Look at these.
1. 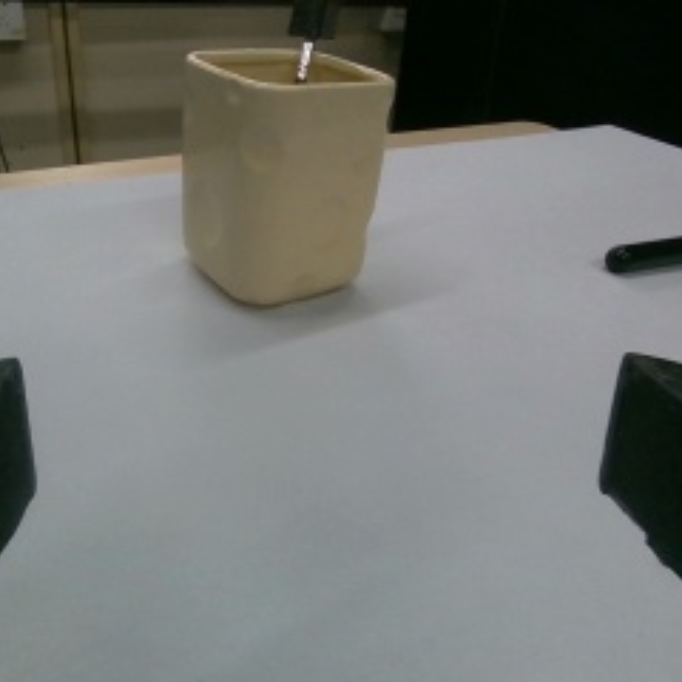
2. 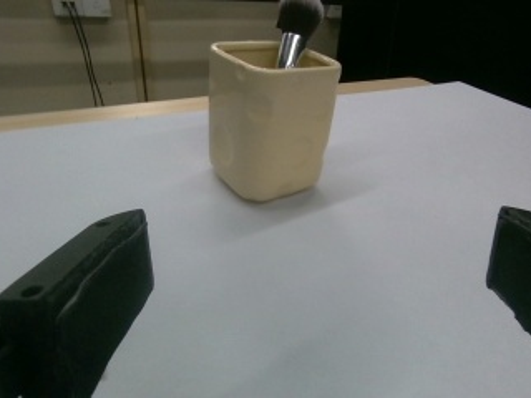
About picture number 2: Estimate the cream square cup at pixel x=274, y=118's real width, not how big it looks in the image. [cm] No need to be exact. I'd put it at 10cm.
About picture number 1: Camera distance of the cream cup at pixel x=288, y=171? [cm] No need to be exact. Around 27cm.
